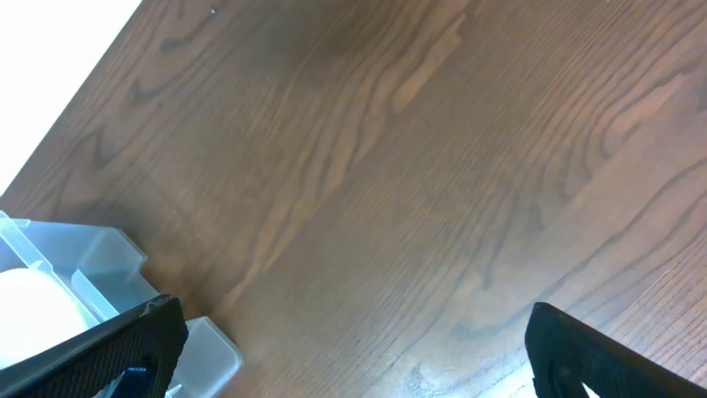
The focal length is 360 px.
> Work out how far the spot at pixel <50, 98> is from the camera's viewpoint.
17.7 in
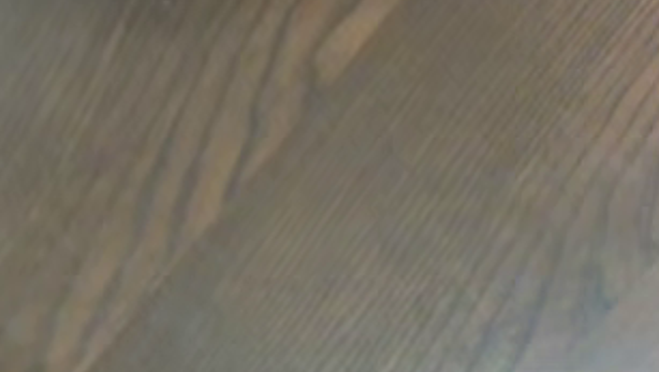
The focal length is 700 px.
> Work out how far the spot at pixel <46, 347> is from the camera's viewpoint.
14.8 in
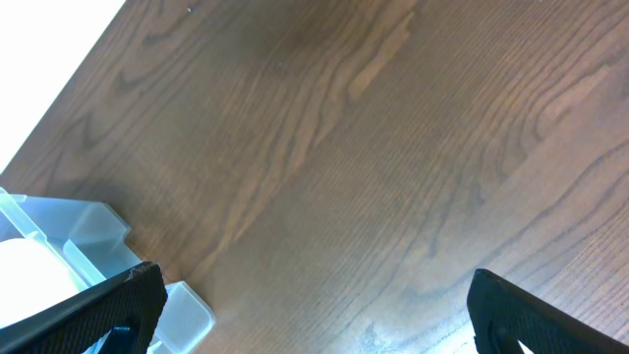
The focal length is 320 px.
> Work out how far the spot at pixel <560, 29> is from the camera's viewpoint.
12.8 in
